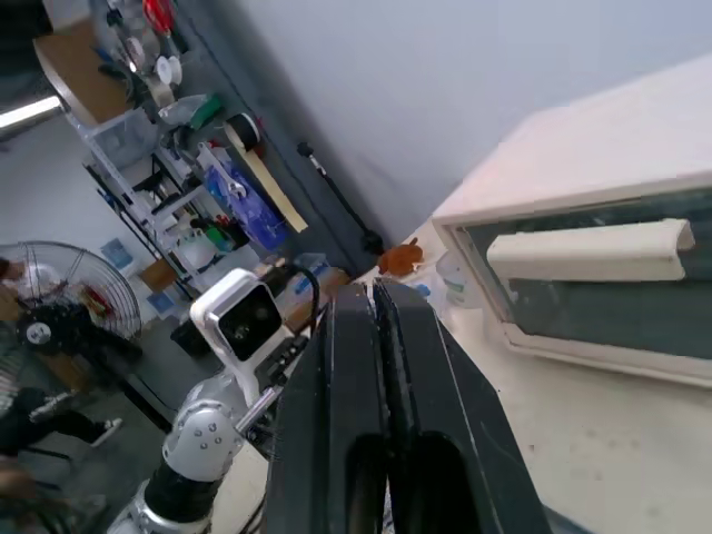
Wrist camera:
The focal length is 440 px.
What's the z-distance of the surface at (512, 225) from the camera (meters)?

0.358 meters or so.

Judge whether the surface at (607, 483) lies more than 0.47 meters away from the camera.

no

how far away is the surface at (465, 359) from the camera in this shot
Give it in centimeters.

Its depth is about 7.1 centimeters.

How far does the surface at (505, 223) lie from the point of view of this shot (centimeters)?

Maybe 36.1 centimeters.

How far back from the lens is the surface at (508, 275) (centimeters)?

Approximately 34.4 centimeters.

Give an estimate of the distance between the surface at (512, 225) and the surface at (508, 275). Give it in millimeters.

Approximately 44 millimeters.

